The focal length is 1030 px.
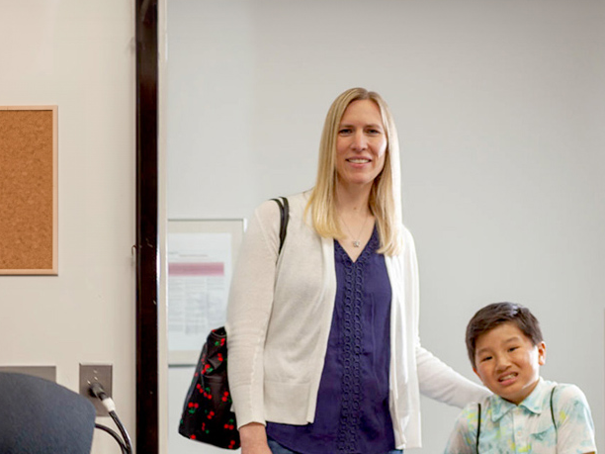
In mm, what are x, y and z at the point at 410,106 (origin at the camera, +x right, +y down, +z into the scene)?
(389, -433, 3723)

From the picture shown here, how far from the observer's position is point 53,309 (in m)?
2.34

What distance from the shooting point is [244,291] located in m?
2.16

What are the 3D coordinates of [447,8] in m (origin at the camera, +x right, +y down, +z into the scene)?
(0.53, -0.79, 3.77)

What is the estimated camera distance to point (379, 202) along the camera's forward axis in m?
2.27

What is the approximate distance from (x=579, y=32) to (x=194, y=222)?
1.58 metres

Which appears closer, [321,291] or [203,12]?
[321,291]

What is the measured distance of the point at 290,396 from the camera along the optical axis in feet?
6.95

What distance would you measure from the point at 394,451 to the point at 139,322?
63 cm

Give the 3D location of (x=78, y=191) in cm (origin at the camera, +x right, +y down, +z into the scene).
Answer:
(-51, -8, 236)

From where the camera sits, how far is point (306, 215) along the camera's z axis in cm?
221

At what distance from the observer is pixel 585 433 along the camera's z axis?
7.10 feet

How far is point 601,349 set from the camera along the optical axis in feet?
12.3

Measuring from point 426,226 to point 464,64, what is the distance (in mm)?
603

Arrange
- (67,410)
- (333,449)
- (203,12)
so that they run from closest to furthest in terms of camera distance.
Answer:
(67,410)
(333,449)
(203,12)

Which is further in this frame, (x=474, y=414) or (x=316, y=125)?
(x=316, y=125)

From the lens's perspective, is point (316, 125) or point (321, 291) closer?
point (321, 291)

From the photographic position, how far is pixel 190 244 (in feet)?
11.7

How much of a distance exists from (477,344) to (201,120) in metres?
1.66

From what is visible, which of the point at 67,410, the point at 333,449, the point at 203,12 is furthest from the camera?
the point at 203,12

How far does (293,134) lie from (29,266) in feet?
4.94

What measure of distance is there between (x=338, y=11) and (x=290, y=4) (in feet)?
0.58

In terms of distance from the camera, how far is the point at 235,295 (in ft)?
7.16
